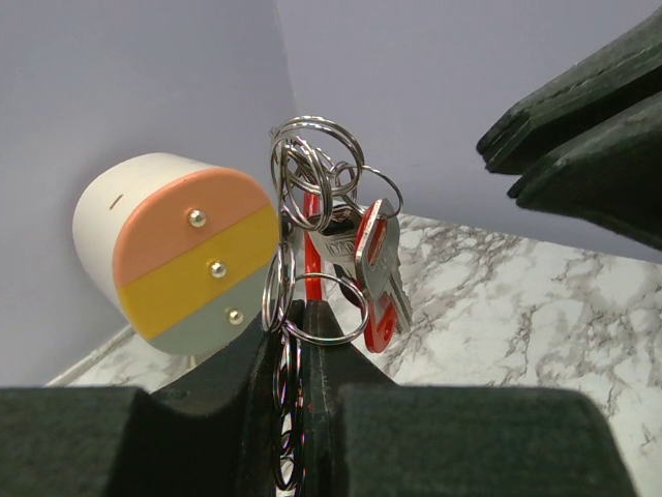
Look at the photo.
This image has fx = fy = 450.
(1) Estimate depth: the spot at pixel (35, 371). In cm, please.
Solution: 61.5 centimeters.
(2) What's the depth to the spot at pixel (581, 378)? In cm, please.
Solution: 49.6 centimeters.
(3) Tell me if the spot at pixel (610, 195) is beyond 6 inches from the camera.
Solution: Nope.
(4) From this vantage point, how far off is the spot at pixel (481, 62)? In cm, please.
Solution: 67.4 centimeters.
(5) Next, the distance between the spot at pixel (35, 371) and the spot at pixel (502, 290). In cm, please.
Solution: 67.0 centimeters.
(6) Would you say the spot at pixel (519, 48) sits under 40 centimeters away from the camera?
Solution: Nope.
